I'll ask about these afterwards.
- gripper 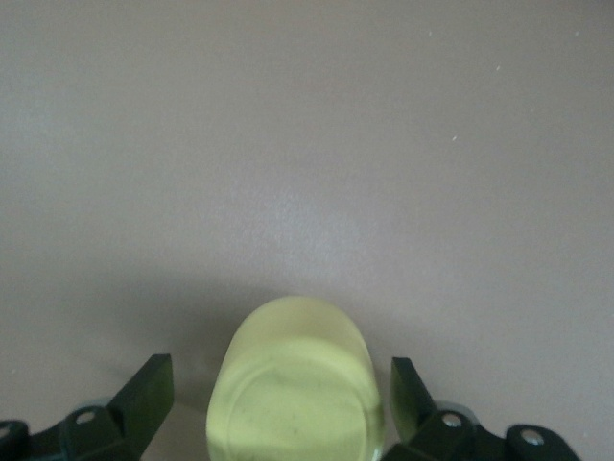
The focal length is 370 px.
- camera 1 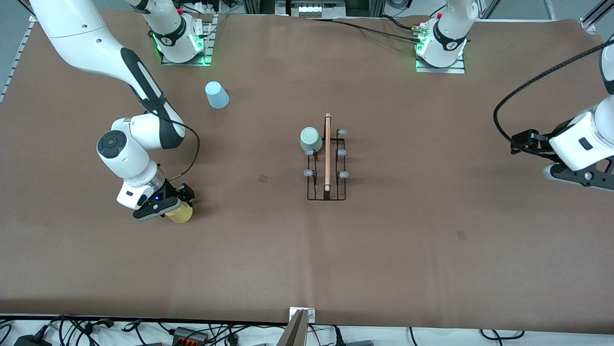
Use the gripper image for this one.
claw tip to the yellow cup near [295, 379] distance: 52 millimetres
